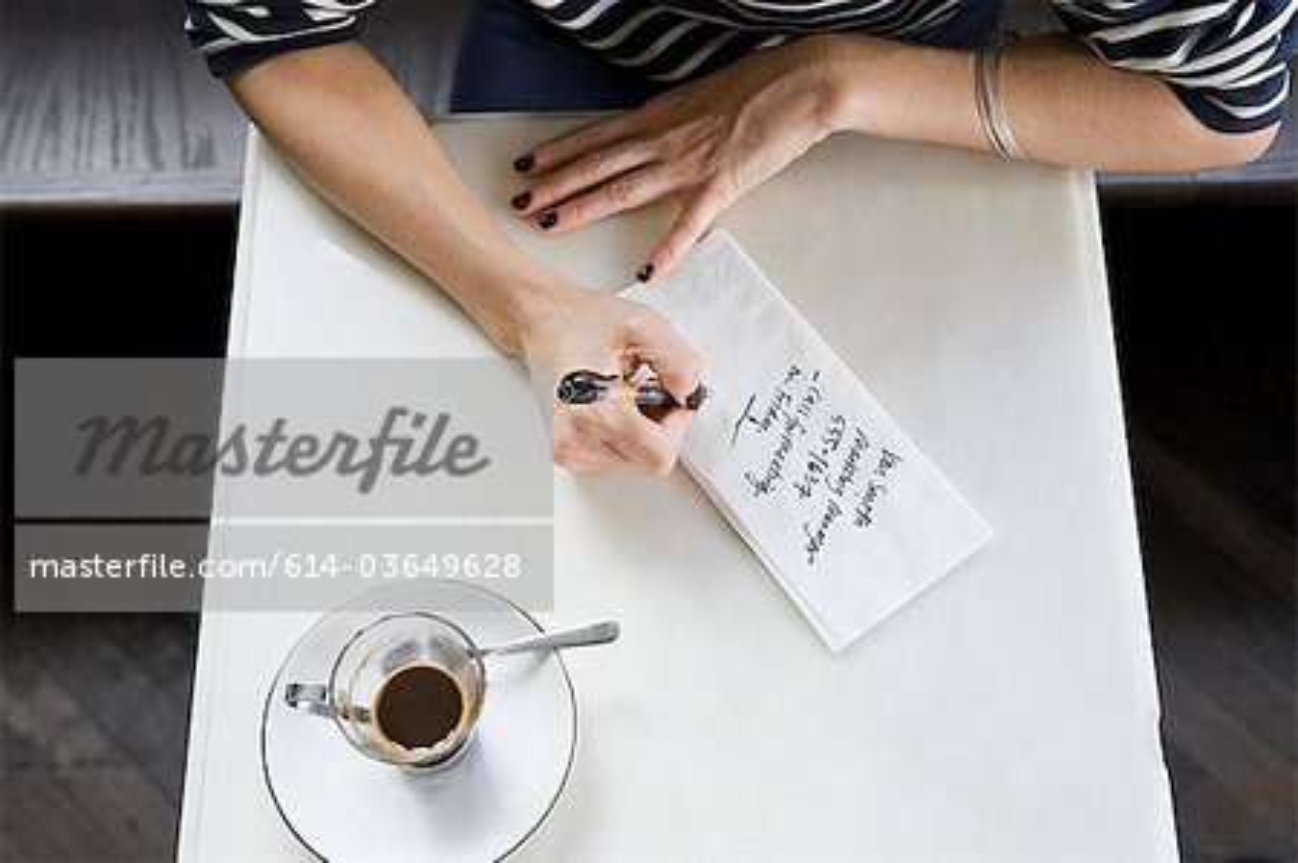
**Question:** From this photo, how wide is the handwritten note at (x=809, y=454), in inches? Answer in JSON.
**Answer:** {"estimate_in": 3.7}

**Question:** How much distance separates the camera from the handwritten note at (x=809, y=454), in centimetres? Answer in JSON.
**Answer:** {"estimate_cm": 135.2}

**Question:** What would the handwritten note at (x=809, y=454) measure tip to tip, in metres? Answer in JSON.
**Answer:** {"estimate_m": 0.202}

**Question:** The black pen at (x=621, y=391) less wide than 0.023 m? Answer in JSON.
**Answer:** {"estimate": true}

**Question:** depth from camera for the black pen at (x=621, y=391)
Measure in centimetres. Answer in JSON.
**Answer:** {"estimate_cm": 133.3}

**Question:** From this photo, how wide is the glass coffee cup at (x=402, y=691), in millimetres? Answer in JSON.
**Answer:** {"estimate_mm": 71}

